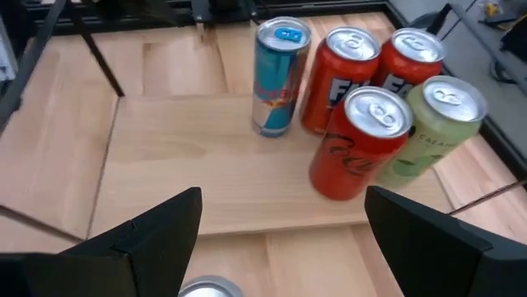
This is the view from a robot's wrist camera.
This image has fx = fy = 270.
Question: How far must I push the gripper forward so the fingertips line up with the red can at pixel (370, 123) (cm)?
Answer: 10.9 cm

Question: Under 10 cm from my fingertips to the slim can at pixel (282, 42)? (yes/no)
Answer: no

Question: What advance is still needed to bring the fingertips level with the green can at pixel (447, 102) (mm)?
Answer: 133 mm

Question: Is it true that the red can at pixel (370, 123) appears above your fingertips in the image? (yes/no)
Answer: yes

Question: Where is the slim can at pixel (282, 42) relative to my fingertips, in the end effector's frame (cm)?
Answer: right: 0.8 cm, up: 6.2 cm, forward: 16.6 cm

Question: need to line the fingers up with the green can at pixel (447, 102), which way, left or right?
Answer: right

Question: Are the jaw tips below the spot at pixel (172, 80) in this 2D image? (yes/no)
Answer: yes

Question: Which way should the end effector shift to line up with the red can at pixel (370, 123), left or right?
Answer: right

